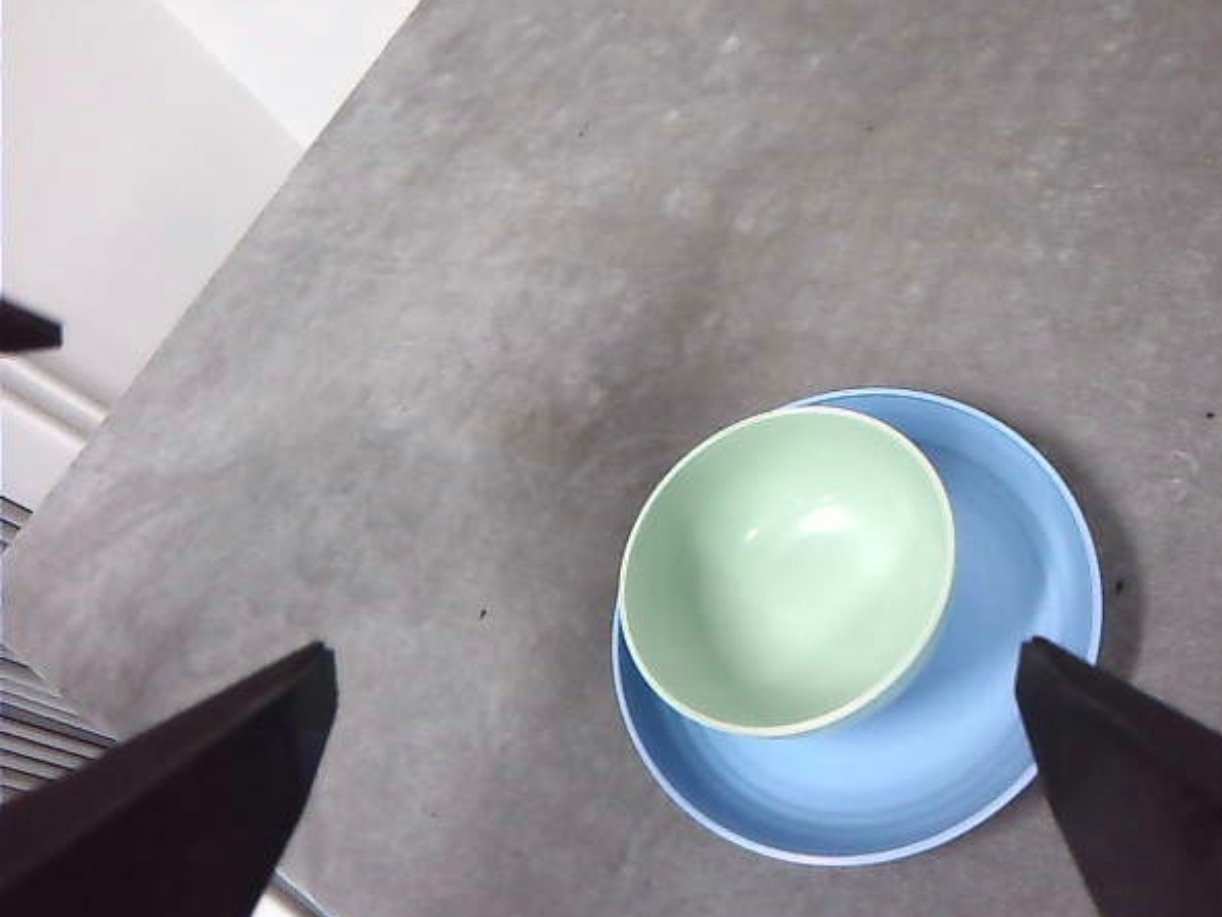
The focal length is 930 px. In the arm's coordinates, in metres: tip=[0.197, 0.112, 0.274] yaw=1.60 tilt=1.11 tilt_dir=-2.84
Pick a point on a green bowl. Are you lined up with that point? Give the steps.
Green bowl: at (790, 567)
Where the gripper would land if it went straight down: below the picture
Error right in the picture ≈ -0.070 m
Error up in the picture ≈ 0.161 m
Picture right, in the arm's axes = (cos(yaw), sin(yaw)) = (cos(1.60), sin(1.60)) = (-0.029, 1.000)
Picture up, in the arm's axes = (-sin(yaw), cos(yaw)) = (-1.000, -0.029)
Move = error right · picture right + error up · picture up = -0.070 · (-0.029, 1.000) + 0.161 · (-1.000, -0.029) = (-0.159, -0.075) m
New position = tip + move = (0.197, 0.112) + (-0.159, -0.075) = (0.038, 0.037) m
Length of the move = √((-0.159)² + (-0.075)²) = 0.176 m
Lined up (within 0.02 m)? 0.176 ≥ 0.02, so no
